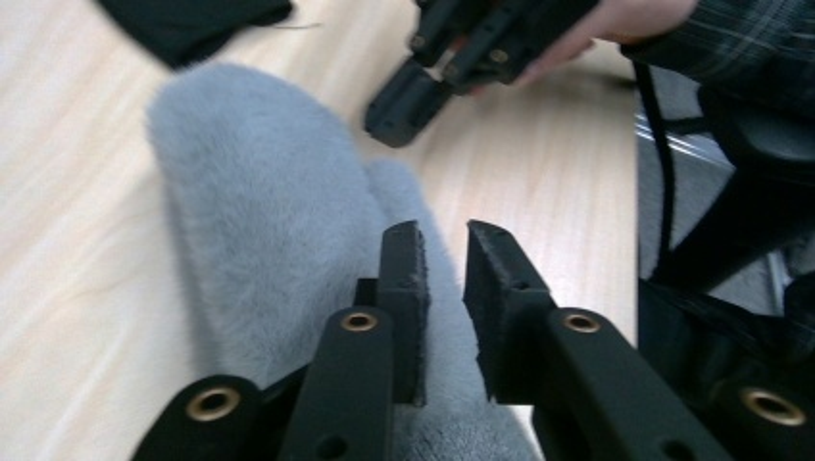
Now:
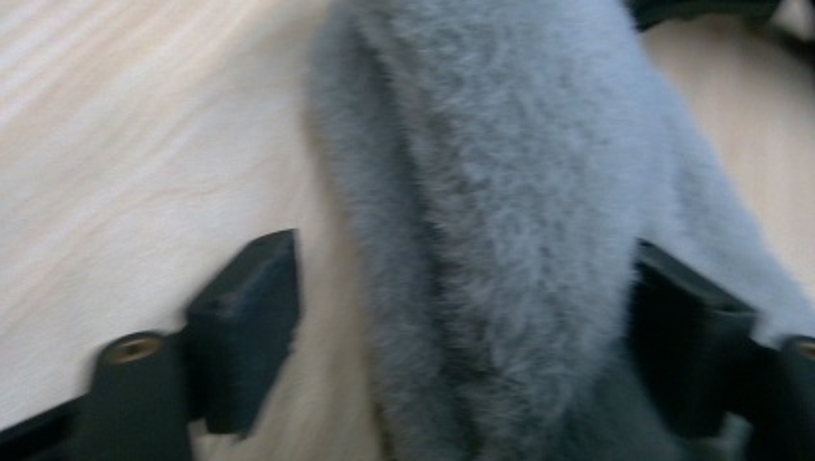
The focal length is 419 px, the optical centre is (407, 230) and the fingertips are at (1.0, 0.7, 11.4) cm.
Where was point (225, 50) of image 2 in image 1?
[123, 192]
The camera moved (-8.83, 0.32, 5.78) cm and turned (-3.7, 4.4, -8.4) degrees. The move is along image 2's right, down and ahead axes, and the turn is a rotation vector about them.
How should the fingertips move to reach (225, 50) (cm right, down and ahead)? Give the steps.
In image 1: (123, 192)
Lens distortion: small
With the camera's turn undone = (123, 192) rotated by (3.7, -4.4, 8.4) degrees = (81, 115)
Shift in x = 81 - 225 = -144 px
Pixels from centre = 81 - 407 = -326 px
Depth = (focal length × move right - pixels from centre × move ahead) / shift = (419 × (-8.83) - (-326) × 5.78) / (-144) = (-3699.77 - (-1884.28)) / (-144) = -1815.49 / (-144) = 12.6 cm
Right of the camera = (x - centre x) × depth / focal length = (225 - 407) × 12.6 / 419 = -5.5 cm
Down from the camera = (y - centre y) × depth / focal length = (50 - 230) × 12.6 / 419 = -5.4 cm
From the fingertips = (right, down, depth) - fingertips = (-5.5, -5.4, 12.6) - (1.0, 0.7, 11.4) = (-6.5, -6.1, 1.2) cm
Between the fingers? no
